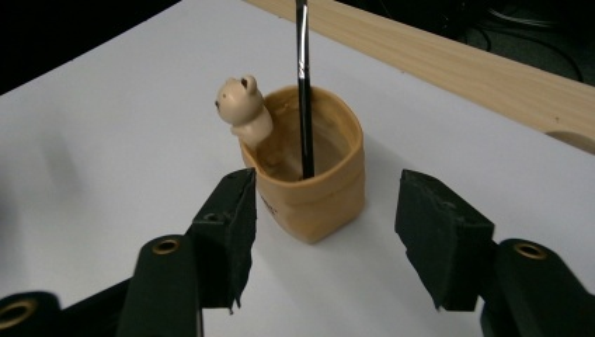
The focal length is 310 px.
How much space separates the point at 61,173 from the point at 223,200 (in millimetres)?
318

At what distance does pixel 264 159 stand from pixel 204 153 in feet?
0.342

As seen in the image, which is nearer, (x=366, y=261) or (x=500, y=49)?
(x=366, y=261)

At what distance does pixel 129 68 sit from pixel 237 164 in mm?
259

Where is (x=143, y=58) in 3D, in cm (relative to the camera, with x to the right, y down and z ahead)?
(-20.9, -15.2, 41.5)

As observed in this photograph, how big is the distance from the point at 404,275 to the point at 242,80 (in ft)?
0.492

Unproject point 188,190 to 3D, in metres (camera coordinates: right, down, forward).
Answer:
(-0.092, 0.018, 0.261)

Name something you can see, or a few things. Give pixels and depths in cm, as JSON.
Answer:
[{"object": "tan holder", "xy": [322, 207], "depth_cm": 17.5}, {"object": "thin black brush", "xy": [303, 84], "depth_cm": 17.7}]

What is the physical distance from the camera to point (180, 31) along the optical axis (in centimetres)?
43.9

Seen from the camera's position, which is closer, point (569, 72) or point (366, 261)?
point (366, 261)

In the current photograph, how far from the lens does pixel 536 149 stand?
22.2 centimetres

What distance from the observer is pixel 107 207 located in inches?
10.59

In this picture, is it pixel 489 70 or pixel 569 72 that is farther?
pixel 569 72

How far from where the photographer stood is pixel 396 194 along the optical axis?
22.1 cm

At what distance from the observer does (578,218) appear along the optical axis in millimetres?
188

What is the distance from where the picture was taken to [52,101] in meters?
0.396

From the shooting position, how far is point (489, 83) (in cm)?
30.0

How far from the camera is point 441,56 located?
33.6cm
